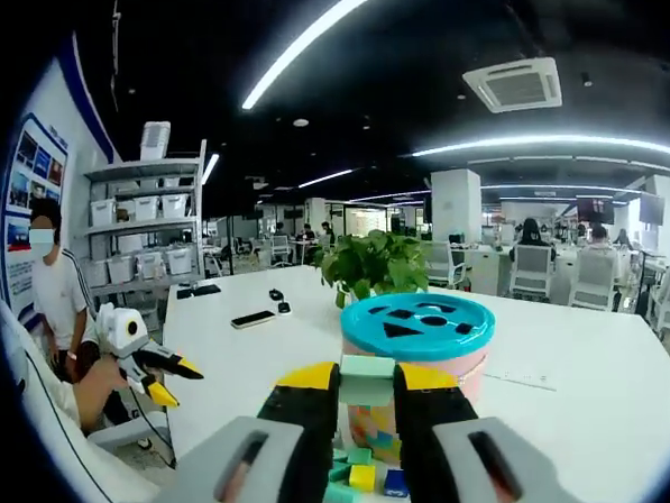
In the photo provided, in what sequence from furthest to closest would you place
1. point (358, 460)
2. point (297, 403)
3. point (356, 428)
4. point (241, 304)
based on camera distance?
point (241, 304) > point (356, 428) > point (358, 460) > point (297, 403)

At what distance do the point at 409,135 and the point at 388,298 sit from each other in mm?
3796

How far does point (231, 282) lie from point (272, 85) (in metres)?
2.243

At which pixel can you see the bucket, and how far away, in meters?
(418, 335), 0.228 meters

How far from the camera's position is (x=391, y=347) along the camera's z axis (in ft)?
0.676

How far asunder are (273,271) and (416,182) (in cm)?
491.4

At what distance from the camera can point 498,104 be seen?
1.747 meters

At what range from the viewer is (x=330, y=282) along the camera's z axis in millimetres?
757

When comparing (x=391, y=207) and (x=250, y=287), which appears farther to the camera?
(x=391, y=207)

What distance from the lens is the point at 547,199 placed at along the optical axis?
13.238 ft

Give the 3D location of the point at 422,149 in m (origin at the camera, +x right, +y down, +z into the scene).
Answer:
(1.601, -1.927, 3.917)

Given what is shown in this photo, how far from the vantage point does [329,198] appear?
666.8cm

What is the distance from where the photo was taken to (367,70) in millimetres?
1913

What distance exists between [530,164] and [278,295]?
578.8cm

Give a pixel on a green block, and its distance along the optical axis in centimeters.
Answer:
(368,380), 10.8 centimeters

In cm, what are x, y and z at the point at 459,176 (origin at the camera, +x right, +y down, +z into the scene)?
(278.3, -172.8, 462.4)

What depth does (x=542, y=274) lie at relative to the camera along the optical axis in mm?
1774

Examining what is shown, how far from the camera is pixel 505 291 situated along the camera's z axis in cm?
263.5

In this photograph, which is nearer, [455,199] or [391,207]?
[455,199]
